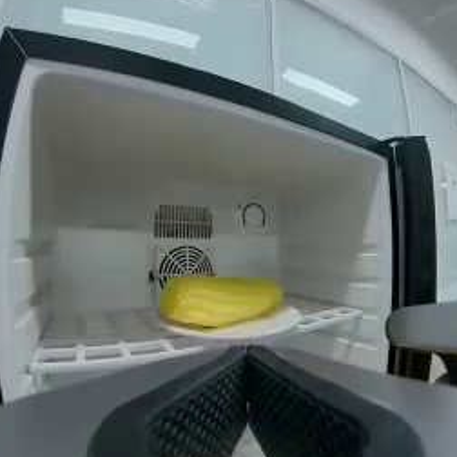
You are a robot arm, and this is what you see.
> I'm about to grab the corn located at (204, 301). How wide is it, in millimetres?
I'd say 43 millimetres.
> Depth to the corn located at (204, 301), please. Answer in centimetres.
Approximately 22.8 centimetres.
